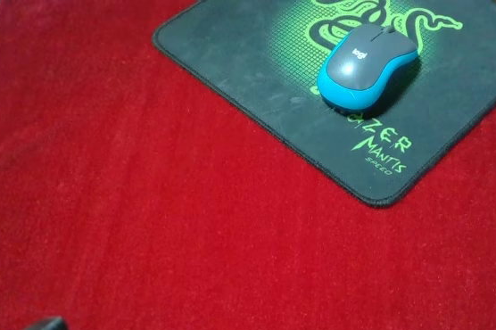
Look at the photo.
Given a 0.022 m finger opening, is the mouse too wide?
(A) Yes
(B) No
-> (A) Yes
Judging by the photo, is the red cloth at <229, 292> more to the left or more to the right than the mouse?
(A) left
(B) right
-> (A) left
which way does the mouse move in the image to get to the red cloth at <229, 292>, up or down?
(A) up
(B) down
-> (B) down
